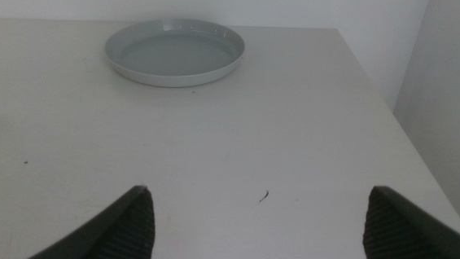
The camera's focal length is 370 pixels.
how much do we shift the wrist sideways to center the fingers on the grey bowl @ x=175, y=51
Measure in mm. Roughly is fine. Reply in plain English. -> The side offset from the fingertips to the grey bowl @ x=175, y=51 works out to 105 mm to the left.
Range to the grey bowl @ x=175, y=51, in mm? Roughly is fine. Reply in plain English. -> The depth of the grey bowl @ x=175, y=51 is 526 mm.
